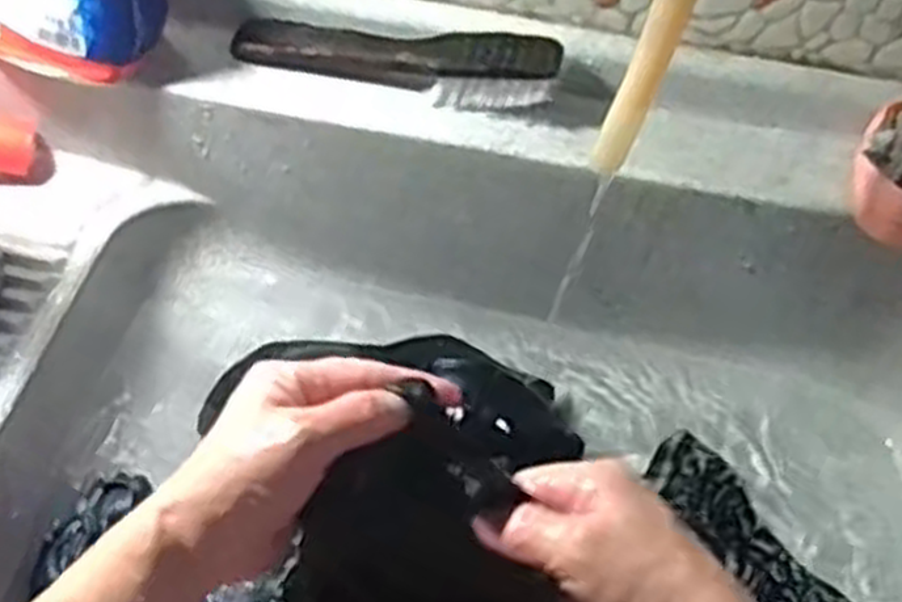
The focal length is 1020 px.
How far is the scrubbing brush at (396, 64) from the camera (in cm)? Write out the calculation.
Opposite edges: (230, 53), (560, 73)
Actual span across the line of sight ≈ 20.2 cm
Apparent span = √((560 − 230)² + (73 − 53)²) = 331 px
Distance from the camera = focal length × actual span / apparent span = 1020 × 20.2 / 331 = 62.2 cm
